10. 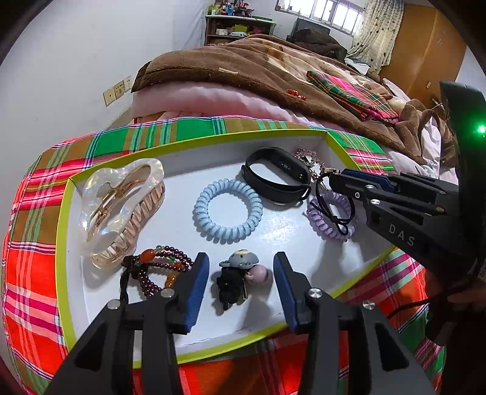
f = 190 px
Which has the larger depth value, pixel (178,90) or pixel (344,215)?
pixel (178,90)

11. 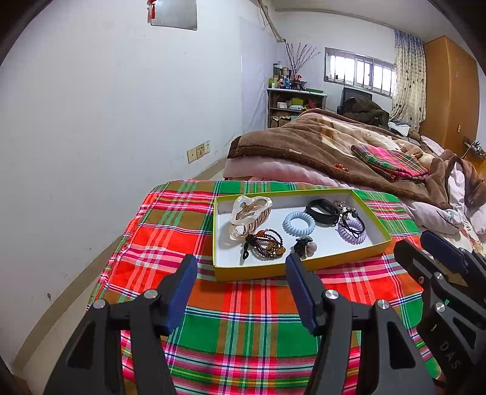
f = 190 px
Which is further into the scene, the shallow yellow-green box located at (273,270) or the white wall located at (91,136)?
the white wall

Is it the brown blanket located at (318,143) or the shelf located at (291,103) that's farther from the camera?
the shelf

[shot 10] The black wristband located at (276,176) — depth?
0.18 m

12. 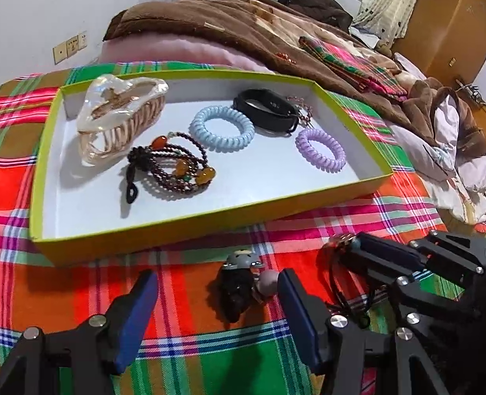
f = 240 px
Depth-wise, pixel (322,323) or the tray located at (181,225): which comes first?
pixel (322,323)

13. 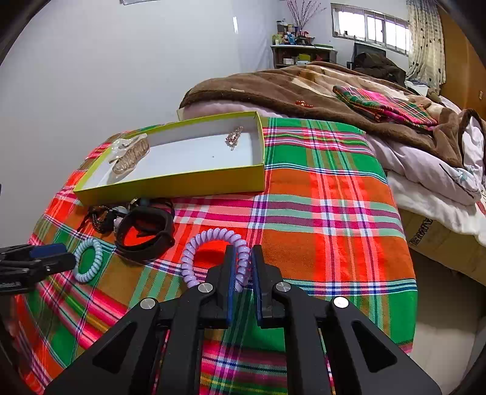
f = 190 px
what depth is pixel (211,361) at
0.09 m

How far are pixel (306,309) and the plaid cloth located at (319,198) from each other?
0.13 m

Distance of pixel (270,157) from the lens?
0.23 m

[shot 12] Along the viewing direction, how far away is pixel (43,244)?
0.08 m

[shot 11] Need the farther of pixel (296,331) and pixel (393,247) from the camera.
pixel (393,247)

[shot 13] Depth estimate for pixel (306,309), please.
0.06 m

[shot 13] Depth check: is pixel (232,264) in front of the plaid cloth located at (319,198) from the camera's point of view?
yes

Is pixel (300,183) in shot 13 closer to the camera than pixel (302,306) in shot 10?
no

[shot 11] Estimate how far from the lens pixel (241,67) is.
1.38 m

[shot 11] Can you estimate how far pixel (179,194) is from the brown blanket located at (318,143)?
0.56 m

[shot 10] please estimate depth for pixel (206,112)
0.33 m

